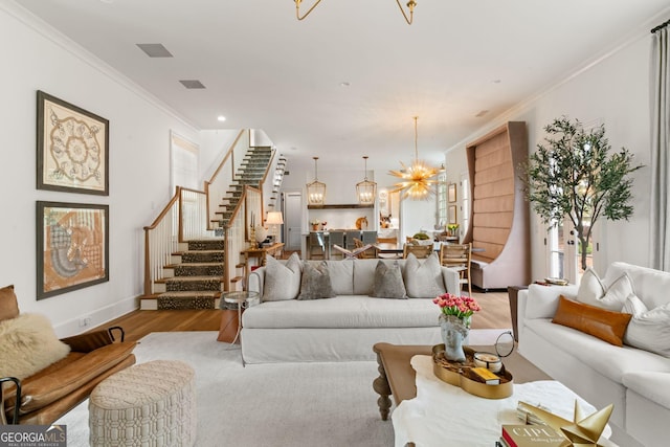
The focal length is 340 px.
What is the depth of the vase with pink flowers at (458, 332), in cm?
195.7
